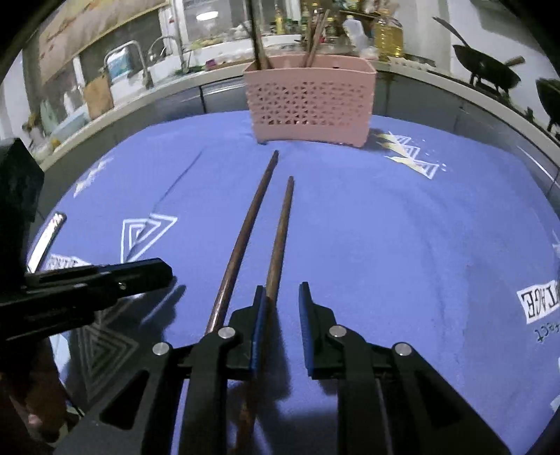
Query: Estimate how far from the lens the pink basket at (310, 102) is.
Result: 22.3 cm.
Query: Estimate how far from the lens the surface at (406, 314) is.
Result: 11.8 cm.
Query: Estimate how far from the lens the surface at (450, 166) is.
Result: 22.7 cm.
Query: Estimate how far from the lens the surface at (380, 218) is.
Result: 17.2 cm.
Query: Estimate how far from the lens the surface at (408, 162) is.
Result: 23.0 cm.
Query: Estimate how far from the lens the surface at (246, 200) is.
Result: 19.9 cm.
